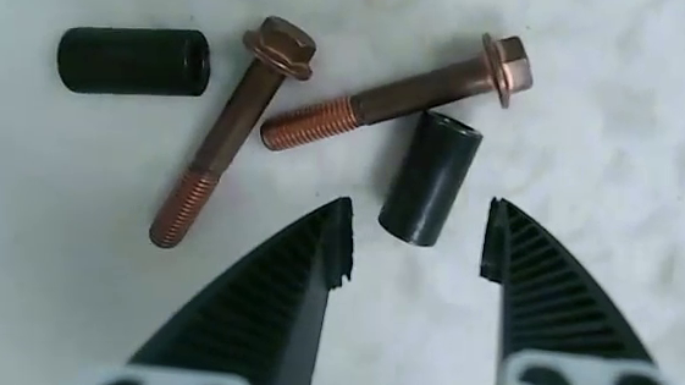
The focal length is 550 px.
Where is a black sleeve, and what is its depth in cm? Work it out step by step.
Pixel: (430, 169)
Endpoints: (403, 239), (454, 120)
Size in the image = sqrt((454 - 403)^2 + (239 - 120)^2) = 129 px
Actual size ≈ 3.5 cm
Distance from the camera = focal length * actual size / size in the image = 550 * 3.5 / 129 = 14.9 cm
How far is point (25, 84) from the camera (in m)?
0.159
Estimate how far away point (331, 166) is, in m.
0.160
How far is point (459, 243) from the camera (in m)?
0.163
